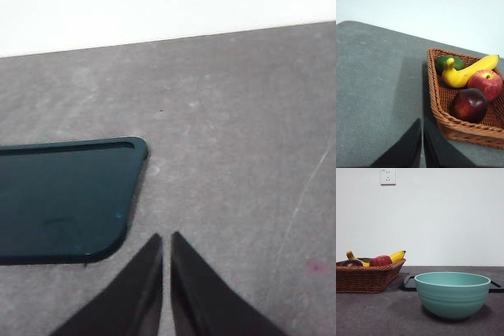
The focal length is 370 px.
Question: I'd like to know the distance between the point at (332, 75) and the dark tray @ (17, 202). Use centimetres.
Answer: The Euclidean distance from the point at (332, 75) to the dark tray @ (17, 202) measures 40.2cm.

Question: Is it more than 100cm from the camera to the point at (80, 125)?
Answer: no

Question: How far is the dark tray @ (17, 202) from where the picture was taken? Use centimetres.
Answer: Measured from the camera, the dark tray @ (17, 202) is 34.6cm away.

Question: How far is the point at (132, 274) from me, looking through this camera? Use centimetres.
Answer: The estimated depth of the point at (132, 274) from the camera is 9.4cm.

